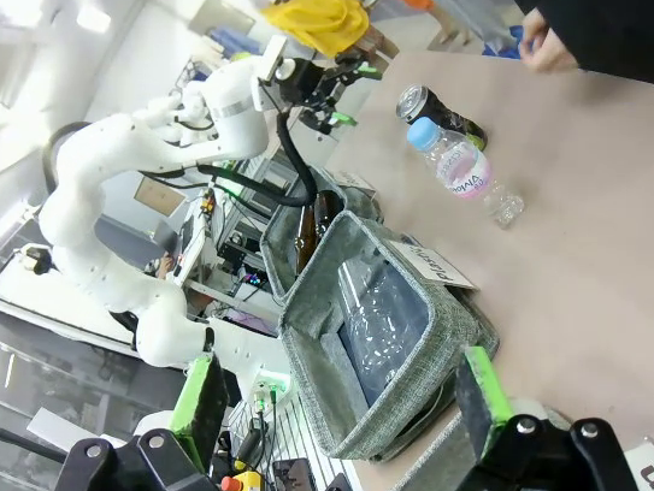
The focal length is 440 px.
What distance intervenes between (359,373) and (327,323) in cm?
12.7

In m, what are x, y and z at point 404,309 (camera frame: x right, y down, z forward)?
(0.103, 0.086, 0.575)

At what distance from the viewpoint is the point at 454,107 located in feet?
2.271

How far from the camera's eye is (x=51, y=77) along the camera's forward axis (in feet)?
10.310

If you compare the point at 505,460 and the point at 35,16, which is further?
the point at 35,16

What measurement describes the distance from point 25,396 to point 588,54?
13.300ft

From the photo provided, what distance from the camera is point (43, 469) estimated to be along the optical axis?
2496mm

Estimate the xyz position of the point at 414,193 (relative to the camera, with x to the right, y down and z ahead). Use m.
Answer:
(0.141, -0.084, 0.689)

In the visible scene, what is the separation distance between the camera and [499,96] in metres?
0.599

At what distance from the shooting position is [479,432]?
0.120m

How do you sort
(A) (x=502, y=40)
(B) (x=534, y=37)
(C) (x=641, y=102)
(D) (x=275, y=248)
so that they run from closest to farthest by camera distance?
(C) (x=641, y=102), (B) (x=534, y=37), (D) (x=275, y=248), (A) (x=502, y=40)

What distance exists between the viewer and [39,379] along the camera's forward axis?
3.058 metres

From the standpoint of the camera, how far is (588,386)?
0.322 meters

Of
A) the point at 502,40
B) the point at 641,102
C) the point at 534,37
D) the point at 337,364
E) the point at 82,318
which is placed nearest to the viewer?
the point at 641,102

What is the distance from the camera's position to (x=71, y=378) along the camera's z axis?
129.17 inches

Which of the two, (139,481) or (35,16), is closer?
(139,481)

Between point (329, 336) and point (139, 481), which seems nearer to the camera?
point (139, 481)

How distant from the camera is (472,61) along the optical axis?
700mm

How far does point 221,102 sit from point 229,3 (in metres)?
5.657

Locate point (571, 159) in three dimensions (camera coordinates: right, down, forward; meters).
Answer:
(0.280, -0.099, 0.440)

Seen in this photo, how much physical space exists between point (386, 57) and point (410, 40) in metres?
1.097

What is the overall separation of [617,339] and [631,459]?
0.116 metres

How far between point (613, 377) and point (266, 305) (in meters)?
2.028
